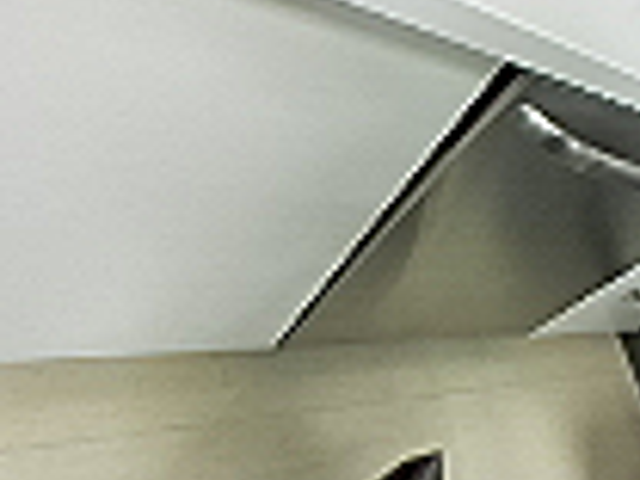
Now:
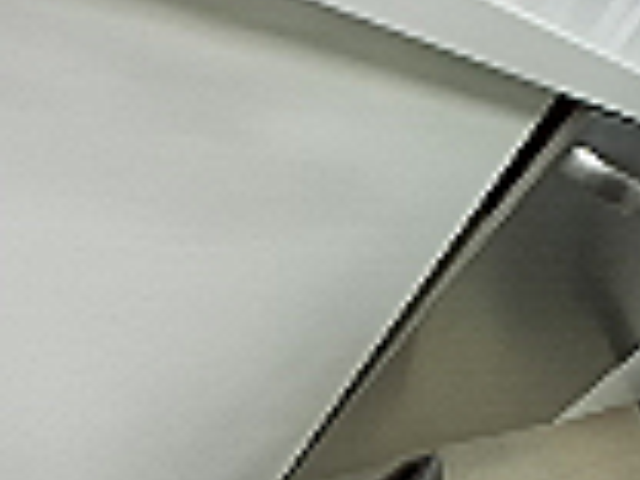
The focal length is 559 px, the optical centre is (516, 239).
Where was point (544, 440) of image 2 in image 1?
[520, 349]
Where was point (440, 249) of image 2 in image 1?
[411, 171]
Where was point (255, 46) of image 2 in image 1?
[252, 4]
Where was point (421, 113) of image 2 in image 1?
[389, 63]
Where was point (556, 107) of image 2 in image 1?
[506, 69]
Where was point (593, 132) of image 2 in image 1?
[539, 93]
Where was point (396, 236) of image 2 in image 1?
[373, 157]
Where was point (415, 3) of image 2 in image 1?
out of view
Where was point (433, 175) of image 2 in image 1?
[402, 112]
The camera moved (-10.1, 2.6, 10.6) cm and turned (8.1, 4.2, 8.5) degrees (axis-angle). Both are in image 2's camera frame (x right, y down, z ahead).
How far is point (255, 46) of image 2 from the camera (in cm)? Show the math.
Same point in image 1: (252, 4)
Lens distortion: small
With the camera's turn undone = (252, 4) rotated by (-8.1, -4.2, -8.5) degrees = (187, 128)
Disparity in y = 128 − 46 = 82 px
Pixels from centre = 128 − 239 = -111 px
Depth = (focal length × move down − pixels from centre × move ahead) / disparity = (559 × 2.6 − (-111) × 10.6) / 82 = (1453.4 − (-1176.6)) / 82 = 2630 / 82 = 32.1 cm
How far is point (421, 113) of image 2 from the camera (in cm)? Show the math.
Same point in image 1: (389, 63)
Lens distortion: small
With the camera's turn undone = (389, 63) rotated by (-8.1, -4.2, -8.5) degrees = (331, 167)
Disparity in x = 331 − 421 = -90 px
Pixels from centre = 331 − 516 = -185 px
Depth = (focal length × move right − pixels from centre × move ahead) / disparity = (559 × (-10.1) − (-185) × 10.6) / (-90) = (-5645.9 − (-1961)) / (-90) = -3684.9 / (-90) = 40.9 cm
